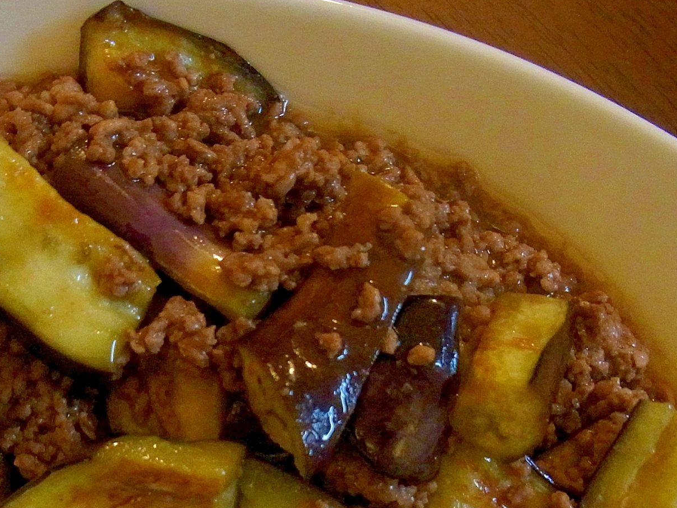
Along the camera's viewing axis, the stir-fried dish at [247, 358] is 19.4 centimeters out.
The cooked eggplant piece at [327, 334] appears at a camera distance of 19.0 centimeters.
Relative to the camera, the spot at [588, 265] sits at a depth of 23.6 centimeters.
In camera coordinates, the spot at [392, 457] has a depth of 19.6 centimeters.
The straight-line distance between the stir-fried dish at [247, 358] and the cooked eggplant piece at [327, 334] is 1.7 centimeters.
